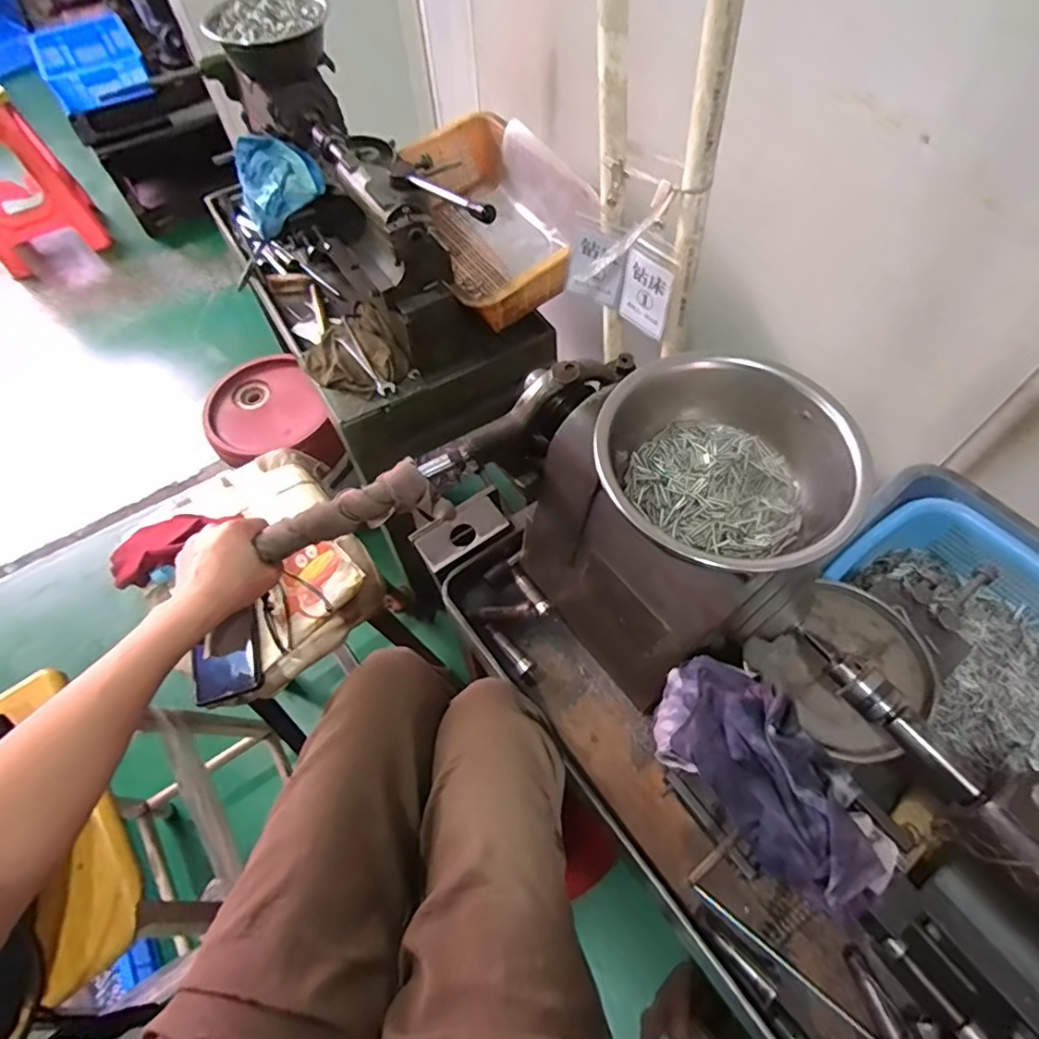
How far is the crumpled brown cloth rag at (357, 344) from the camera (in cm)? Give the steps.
Opposite edges: (302, 357), (411, 358)
Physical size ≈ 16.6 cm
Size in the image = sqrt((411 - 302)^2 + (358 - 357)^2) = 109 px
Focal length ≈ 580 px
Depth = focal length * physical size / size in the image = 580 * 16.6 / 109 = 88.3 cm
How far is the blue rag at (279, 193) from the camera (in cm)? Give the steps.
Opposite edges: (268, 134), (268, 240)
Physical size ≈ 15.1 cm
Size in the image = 240 - 134 = 106 px
Depth = focal length * physical size / size in the image = 580 * 15.1 / 106 = 82.6 cm
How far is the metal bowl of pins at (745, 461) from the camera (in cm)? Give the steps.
Opposite edges: (596, 463), (869, 463)
Physical size ≈ 19.7 cm
Size in the image = 869 - 596 = 273 px
Depth = focal length * physical size / size in the image = 580 * 19.7 / 273 = 41.9 cm
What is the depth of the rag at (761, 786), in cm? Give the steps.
Opposite edges: (671, 670), (882, 894)
Physical size ≈ 21.5 cm
Size in the image = sqrt((882 - 671)^2 + (894 - 670)^2) = 308 px
Depth = focal length * physical size / size in the image = 580 * 21.5 / 308 = 40.5 cm
